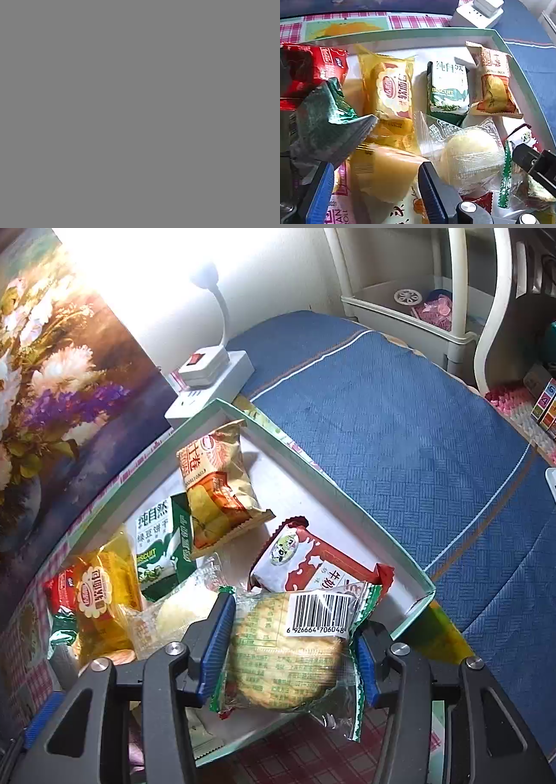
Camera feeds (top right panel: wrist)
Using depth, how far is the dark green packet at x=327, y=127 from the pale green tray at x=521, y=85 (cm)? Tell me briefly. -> 24.2 cm
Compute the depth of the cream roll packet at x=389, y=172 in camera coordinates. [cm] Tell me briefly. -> Around 14.4 cm.
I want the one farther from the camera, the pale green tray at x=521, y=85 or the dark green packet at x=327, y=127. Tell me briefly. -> The pale green tray is the more distant one.
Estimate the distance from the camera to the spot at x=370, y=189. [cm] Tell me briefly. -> The depth is 15.1 cm.
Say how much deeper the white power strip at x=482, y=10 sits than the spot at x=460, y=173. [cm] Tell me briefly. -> 12.8 cm farther.
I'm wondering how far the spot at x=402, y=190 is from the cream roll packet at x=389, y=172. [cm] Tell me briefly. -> It comes to 1.8 cm.
